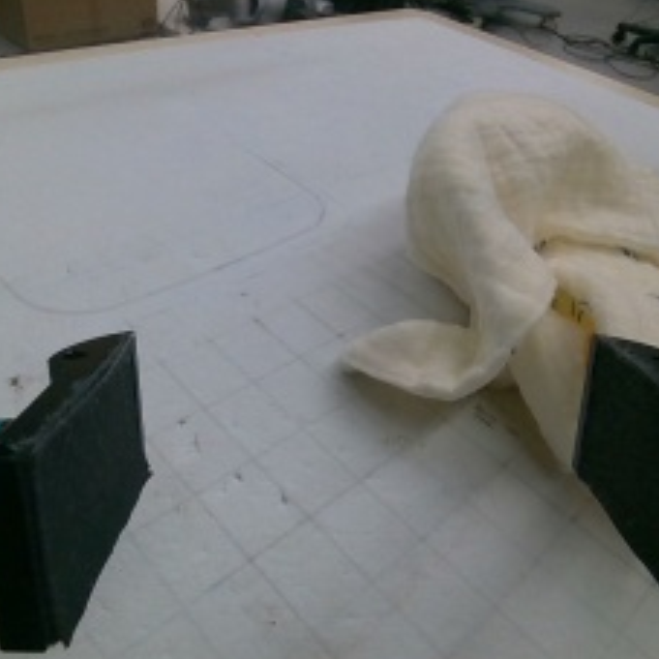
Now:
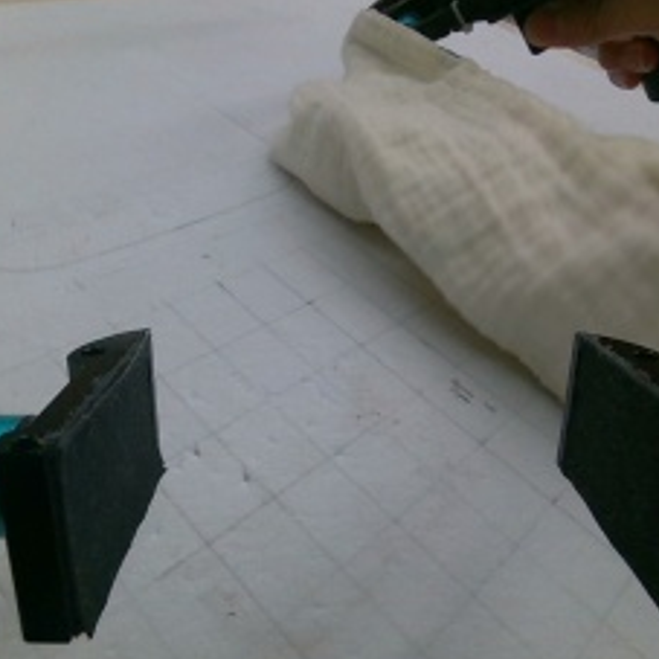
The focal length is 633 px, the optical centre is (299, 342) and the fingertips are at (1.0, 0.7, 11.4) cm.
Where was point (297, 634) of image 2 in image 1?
[332, 641]
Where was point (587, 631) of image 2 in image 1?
[605, 641]
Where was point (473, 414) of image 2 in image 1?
[495, 437]
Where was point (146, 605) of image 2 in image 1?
[197, 615]
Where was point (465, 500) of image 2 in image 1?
[488, 519]
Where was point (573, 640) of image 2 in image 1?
[591, 649]
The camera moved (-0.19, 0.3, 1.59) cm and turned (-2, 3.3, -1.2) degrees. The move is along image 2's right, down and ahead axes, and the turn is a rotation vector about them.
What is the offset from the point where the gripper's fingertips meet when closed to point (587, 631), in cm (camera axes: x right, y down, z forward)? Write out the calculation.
In image 1: (605, 641)
Lens distortion: small
Corrected for the turn = (605, 641) rotated by (2, -3.3, 1.2) degrees = (551, 613)
Disparity in x = 551 - 587 = -36 px
Pixels from centre = 551 - 299 = 252 px
Depth = (focal length × move right - pixels from centre × move ahead) / disparity = (633 × (-0.19) - 252 × 1.59) / (-36) = (-120.27 - 400.68) / (-36) = -520.95 / (-36) = 14.5 cm
Right of the camera = (x - centre x) × depth / focal length = (587 - 299) × 14.5 / 633 = 6.6 cm
Down from the camera = (y - centre y) × depth / focal length = (631 - 342) × 14.5 / 633 = 6.6 cm
From the fingertips = (right, down, depth) - fingertips = (6.6, 6.6, 14.5) - (1.0, 0.7, 11.4) = (5.6, 5.9, 3.1) cm
Between the fingers? no
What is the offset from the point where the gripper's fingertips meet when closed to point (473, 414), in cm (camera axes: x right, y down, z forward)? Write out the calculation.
In image 1: (495, 437)
Lens distortion: small
Corrected for the turn = (495, 437) rotated by (2, -3.3, 1.2) degrees = (453, 417)
Disparity in x = 453 - 473 = -20 px
Pixels from centre = 453 - 299 = 154 px
Depth = (focal length × move right - pixels from centre × move ahead) / disparity = (633 × (-0.19) - 154 × 1.59) / (-20) = (-120.27 - 244.86) / (-20) = -365.13 / (-20) = 18.3 cm
Right of the camera = (x - centre x) × depth / focal length = (473 - 299) × 18.3 / 633 = 5.0 cm
Down from the camera = (y - centre y) × depth / focal length = (414 - 342) × 18.3 / 633 = 2.1 cm
From the fingertips = (right, down, depth) - fingertips = (5.0, 2.1, 18.3) - (1.0, 0.7, 11.4) = (4.0, 1.4, 6.9) cm
Between the fingers? no
